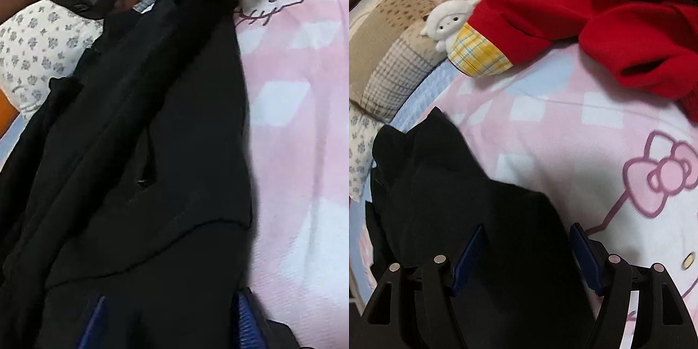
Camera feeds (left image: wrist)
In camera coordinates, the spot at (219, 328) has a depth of 0.10 meters.
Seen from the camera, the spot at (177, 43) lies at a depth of 0.26 meters.
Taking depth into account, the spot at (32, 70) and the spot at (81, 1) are 0.78 meters apart.
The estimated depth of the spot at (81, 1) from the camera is 0.17 meters.
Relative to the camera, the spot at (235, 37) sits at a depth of 0.23 meters.
